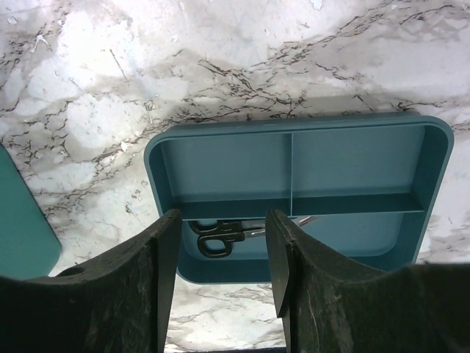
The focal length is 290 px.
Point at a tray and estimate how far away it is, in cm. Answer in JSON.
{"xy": [366, 173], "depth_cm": 23.8}
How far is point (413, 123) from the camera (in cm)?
18.5
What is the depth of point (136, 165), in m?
0.247
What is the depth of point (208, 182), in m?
0.251
